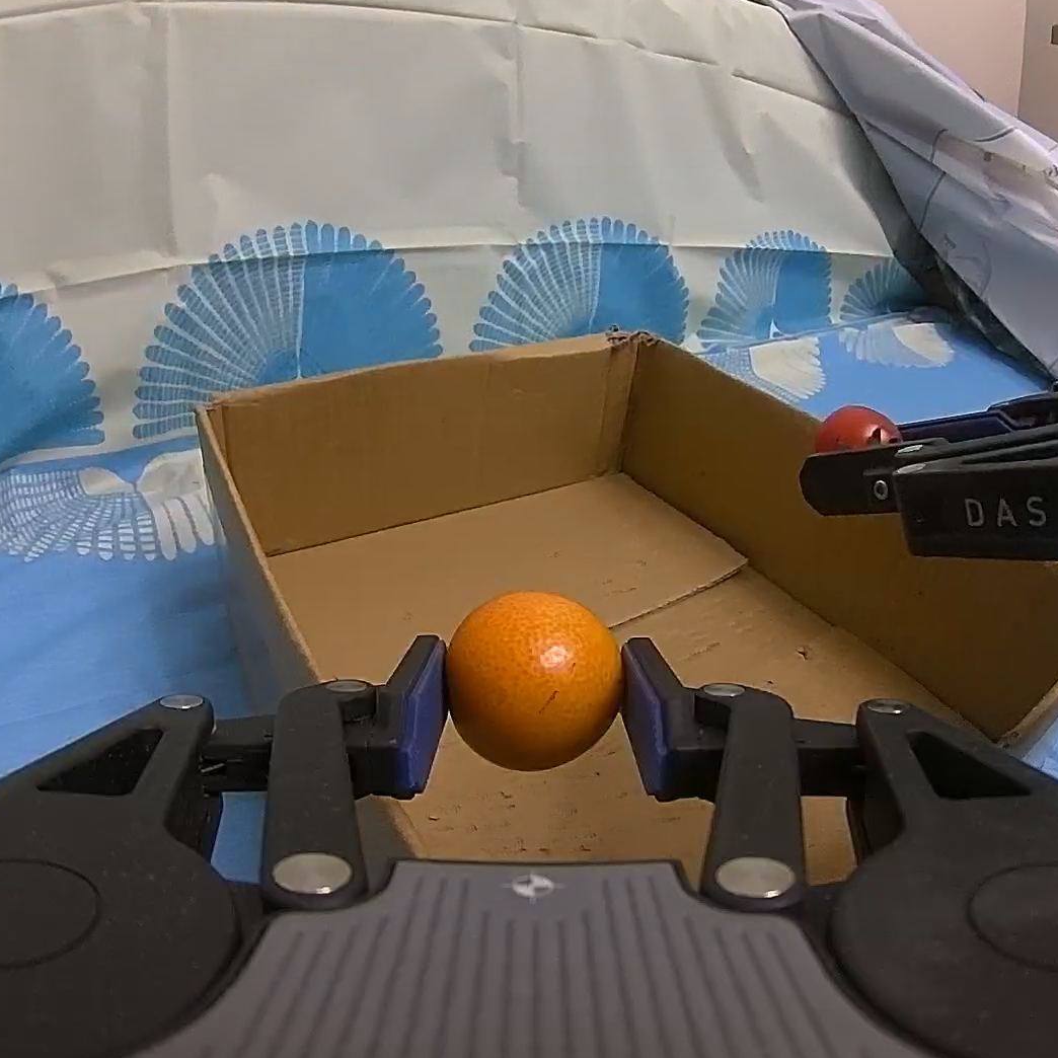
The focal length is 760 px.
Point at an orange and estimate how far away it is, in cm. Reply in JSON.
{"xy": [534, 671], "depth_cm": 13.3}
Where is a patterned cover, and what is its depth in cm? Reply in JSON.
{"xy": [55, 200], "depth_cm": 44.8}
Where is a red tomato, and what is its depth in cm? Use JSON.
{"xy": [865, 424], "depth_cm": 21.9}
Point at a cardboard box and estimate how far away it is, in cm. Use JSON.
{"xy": [618, 474], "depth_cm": 52.3}
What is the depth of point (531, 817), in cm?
28.5
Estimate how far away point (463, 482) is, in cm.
46.4
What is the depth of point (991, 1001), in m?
0.039
